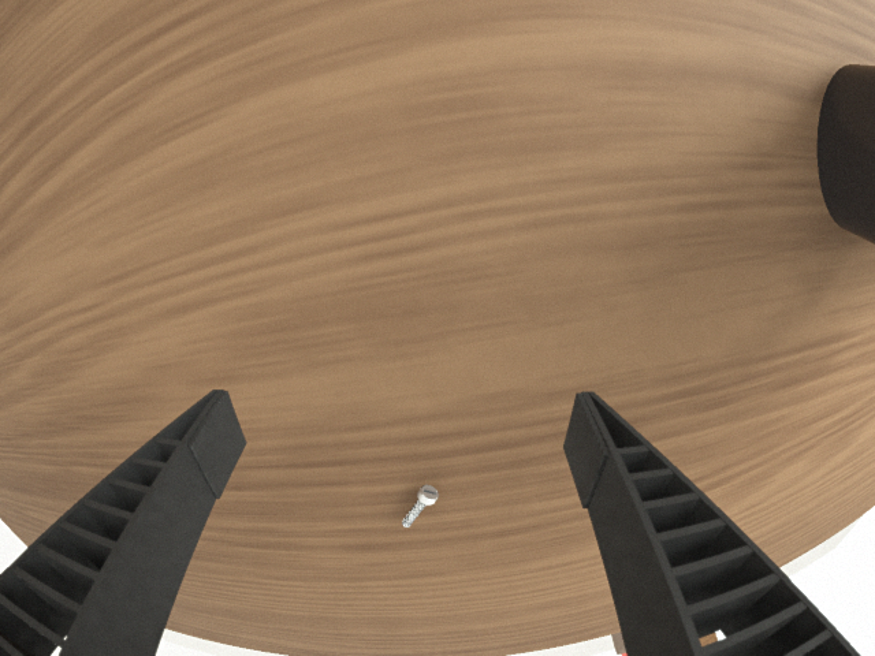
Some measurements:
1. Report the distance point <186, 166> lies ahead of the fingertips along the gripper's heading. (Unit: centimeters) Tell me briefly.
That'd be 5.2 cm.
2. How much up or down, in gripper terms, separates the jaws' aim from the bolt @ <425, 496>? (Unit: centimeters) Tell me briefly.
Go 8.8 cm down.
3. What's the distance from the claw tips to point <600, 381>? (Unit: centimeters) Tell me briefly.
Close to 9.9 cm.
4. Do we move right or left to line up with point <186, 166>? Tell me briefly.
That's left.
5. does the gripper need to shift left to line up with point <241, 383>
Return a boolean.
true
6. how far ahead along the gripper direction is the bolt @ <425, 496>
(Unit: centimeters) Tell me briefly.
4.7 cm more.
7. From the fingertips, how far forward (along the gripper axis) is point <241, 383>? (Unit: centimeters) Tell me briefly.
Around 5.3 cm forward.
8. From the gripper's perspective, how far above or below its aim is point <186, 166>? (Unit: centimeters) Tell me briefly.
Looks like 6.0 cm up.
